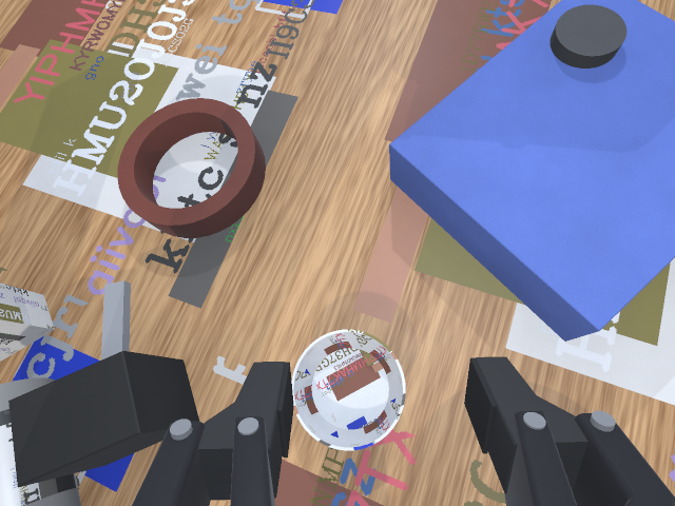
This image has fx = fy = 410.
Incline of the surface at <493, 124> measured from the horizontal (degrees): 0
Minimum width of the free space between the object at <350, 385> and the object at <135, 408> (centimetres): 6
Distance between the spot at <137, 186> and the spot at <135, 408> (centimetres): 16
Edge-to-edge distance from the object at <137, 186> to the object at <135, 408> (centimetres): 8
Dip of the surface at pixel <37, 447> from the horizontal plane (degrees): 0
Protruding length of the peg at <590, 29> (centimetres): 1
